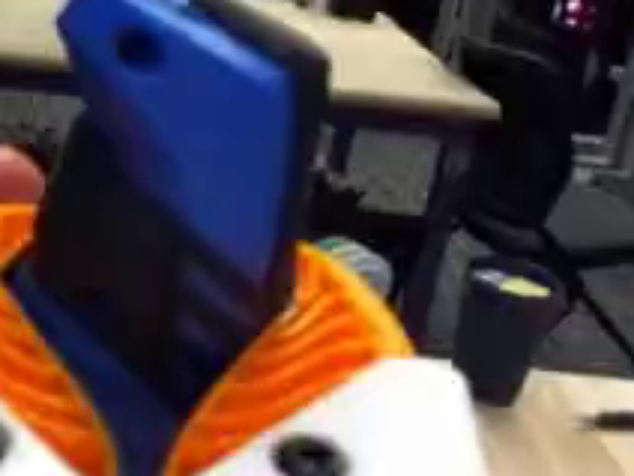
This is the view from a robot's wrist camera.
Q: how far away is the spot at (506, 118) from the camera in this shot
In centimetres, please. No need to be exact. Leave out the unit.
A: 235
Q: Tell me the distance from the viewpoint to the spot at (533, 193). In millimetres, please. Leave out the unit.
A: 2347
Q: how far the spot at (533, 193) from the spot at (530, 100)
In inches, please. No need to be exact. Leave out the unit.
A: 7
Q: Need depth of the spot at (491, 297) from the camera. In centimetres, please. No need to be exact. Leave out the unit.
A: 93
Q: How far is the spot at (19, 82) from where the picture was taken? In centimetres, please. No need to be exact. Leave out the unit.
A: 215
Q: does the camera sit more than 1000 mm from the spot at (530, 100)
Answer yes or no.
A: yes
